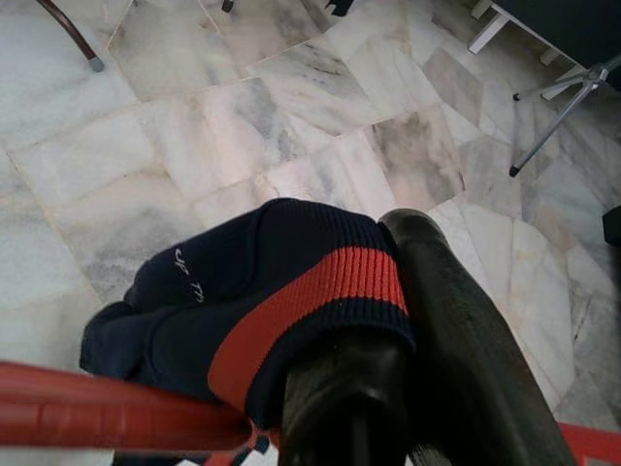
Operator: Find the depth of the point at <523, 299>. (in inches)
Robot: 46.2
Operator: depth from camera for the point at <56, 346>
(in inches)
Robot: 27.3
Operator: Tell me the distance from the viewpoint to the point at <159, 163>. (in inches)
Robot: 34.8
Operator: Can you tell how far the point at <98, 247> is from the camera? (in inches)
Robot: 30.5
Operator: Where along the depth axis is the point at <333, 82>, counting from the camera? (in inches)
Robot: 47.0
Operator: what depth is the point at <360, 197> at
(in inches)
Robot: 42.1
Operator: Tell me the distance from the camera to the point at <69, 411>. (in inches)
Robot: 3.6
